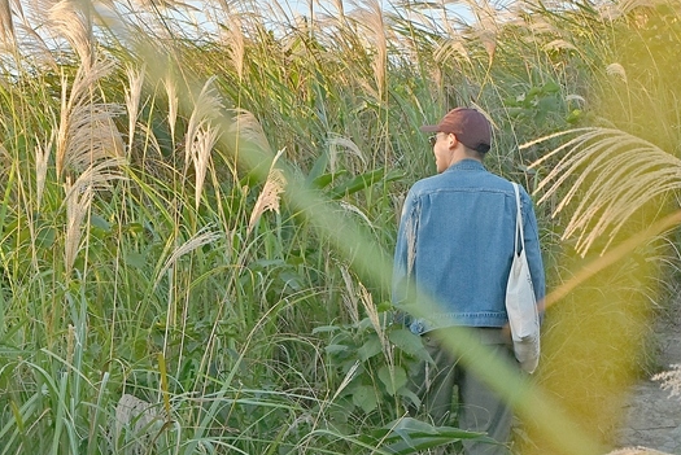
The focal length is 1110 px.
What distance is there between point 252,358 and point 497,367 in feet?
3.46

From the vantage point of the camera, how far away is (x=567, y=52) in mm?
9096

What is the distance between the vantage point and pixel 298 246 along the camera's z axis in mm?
5248

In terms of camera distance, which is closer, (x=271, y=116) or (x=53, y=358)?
(x=53, y=358)

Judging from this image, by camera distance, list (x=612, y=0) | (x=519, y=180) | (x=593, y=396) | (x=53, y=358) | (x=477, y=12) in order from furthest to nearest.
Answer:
(x=612, y=0) → (x=477, y=12) → (x=519, y=180) → (x=593, y=396) → (x=53, y=358)

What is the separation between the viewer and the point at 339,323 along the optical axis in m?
4.97

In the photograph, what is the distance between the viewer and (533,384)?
5.52 metres

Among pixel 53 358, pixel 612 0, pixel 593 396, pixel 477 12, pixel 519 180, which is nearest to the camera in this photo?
pixel 53 358

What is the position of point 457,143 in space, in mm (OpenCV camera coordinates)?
(524, -378, 5012)

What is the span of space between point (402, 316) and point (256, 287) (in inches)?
25.7

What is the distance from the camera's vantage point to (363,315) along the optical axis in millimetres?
4843

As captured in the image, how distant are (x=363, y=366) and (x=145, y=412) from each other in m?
1.51

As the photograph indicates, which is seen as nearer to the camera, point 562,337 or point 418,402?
point 418,402

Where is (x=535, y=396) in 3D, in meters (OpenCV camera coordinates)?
(0.90, 0.78, 5.13)

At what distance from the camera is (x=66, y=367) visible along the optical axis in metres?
3.23

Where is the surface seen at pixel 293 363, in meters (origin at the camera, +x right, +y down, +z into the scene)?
(-0.21, 0.60, 4.88)

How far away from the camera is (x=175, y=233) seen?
3773 millimetres

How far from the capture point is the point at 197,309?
4.58 m

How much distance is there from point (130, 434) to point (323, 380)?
1725 mm

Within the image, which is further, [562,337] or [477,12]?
[477,12]

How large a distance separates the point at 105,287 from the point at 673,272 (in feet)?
13.7

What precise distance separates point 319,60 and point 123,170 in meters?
2.71

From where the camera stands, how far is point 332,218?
5.27m
